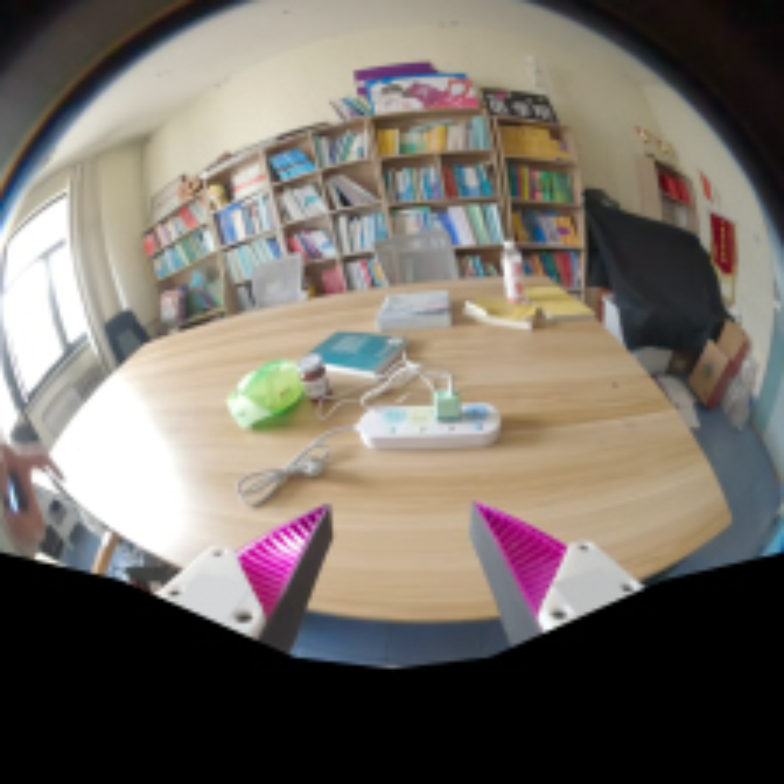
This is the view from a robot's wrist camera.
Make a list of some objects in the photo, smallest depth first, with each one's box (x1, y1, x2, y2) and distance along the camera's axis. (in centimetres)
green charger: [434, 388, 462, 424], 46.6 cm
white power strip: [357, 402, 500, 448], 46.7 cm
green plastic bag: [228, 360, 304, 430], 58.3 cm
teal book: [312, 332, 406, 378], 73.5 cm
clear plastic bottle: [500, 242, 525, 304], 80.9 cm
yellow book: [462, 298, 539, 329], 82.3 cm
yellow book: [525, 287, 595, 322], 83.1 cm
wooden bookshelf: [494, 116, 588, 301], 155.6 cm
wooden bookshelf: [200, 108, 584, 315], 158.9 cm
gray chair: [374, 228, 458, 284], 160.8 cm
wooden bookshelf: [144, 192, 238, 326], 202.6 cm
gray chair: [252, 256, 304, 308], 208.0 cm

